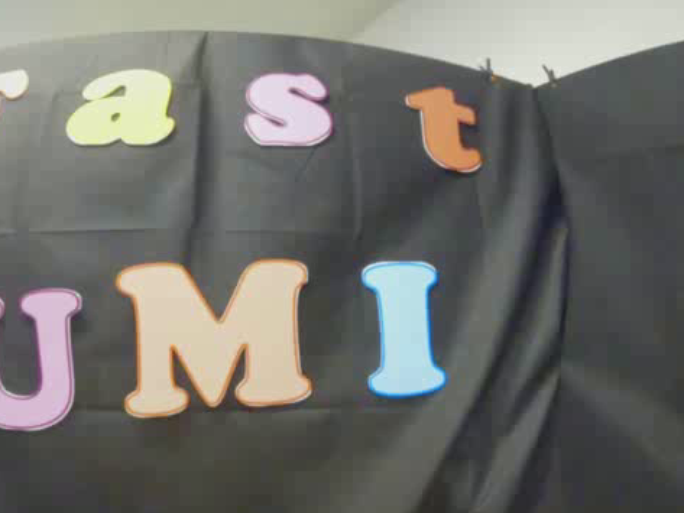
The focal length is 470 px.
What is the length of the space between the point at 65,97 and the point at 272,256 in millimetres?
665

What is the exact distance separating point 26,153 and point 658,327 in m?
1.362

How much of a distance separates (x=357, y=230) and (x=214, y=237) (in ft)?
0.991

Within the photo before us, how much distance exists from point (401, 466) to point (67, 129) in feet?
3.646

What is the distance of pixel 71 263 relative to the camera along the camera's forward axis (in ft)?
2.735

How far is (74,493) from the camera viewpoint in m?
0.709

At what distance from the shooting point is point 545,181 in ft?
3.671

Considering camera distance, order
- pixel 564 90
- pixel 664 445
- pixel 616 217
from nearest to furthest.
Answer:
1. pixel 664 445
2. pixel 616 217
3. pixel 564 90

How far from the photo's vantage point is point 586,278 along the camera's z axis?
3.241ft

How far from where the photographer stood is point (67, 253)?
83.7cm

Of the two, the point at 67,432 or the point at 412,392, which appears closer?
the point at 67,432

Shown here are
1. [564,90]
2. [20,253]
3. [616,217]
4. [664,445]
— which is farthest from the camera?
[564,90]

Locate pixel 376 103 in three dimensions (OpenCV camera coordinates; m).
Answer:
(0.097, -0.449, 1.147)

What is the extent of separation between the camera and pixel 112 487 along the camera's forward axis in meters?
0.737

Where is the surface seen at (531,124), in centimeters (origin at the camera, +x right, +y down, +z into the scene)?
(50.8, -43.1, 117.0)

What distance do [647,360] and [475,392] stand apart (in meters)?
0.384

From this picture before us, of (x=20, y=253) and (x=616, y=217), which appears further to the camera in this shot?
(x=616, y=217)

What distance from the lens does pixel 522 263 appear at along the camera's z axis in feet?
3.412

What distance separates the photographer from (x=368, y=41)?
2.329 meters

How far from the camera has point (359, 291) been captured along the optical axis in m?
0.992

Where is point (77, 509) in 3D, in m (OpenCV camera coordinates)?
(-0.523, 0.551, 0.700)

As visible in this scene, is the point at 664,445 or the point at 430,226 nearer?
the point at 664,445

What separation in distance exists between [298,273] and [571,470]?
760mm
